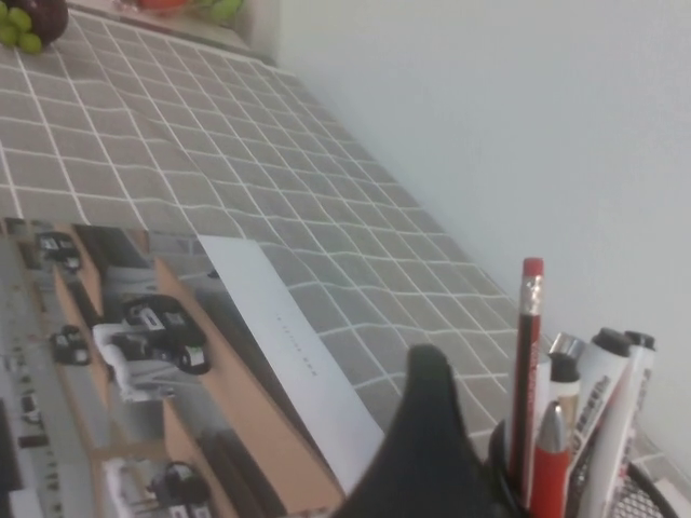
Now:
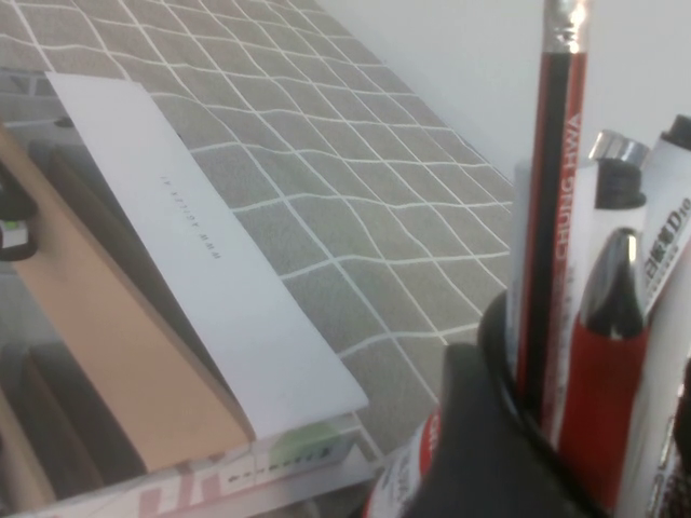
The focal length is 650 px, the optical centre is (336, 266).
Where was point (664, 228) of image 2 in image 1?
[593, 390]
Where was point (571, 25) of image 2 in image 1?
[533, 302]
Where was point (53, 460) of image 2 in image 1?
[238, 502]
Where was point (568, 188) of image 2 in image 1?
[532, 375]
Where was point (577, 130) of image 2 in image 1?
[537, 348]
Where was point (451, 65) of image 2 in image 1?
[477, 213]
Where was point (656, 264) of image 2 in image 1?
[591, 409]
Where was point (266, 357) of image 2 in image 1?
[350, 447]
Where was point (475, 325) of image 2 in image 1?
[490, 431]
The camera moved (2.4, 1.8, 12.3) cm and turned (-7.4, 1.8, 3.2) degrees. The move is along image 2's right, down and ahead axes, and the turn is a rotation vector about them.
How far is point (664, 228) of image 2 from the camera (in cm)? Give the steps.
Match in image 1: (593, 390)
Lens distortion: small
Without the rotation = (593, 390) rotated by (7.4, -1.8, -3.2) degrees = (570, 290)
Shift in x = 570 - 664 = -94 px
Pixels from centre = 570 - 336 = 234 px
Depth = (focal length * move right - pixels from centre * move ahead) / shift = (650 * 2.4 - 234 * 12.3) / (-94) = (1560 - 2878.2) / (-94) = -1318.2 / (-94) = 14.0 cm
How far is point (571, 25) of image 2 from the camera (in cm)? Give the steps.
Match in image 1: (533, 302)
Lens distortion: small
Without the rotation = (533, 302) rotated by (7.4, -1.8, -3.2) degrees = (511, 208)
Shift in y = 208 - 25 = 183 px
Pixels from centre = 208 - 266 = -58 px
Depth = (focal length * move down - pixels from centre * move ahead) / shift = (650 * 1.8 - (-58) * 12.3) / 183 = (1170 - (-713.4)) / 183 = 1883.4 / 183 = 10.3 cm
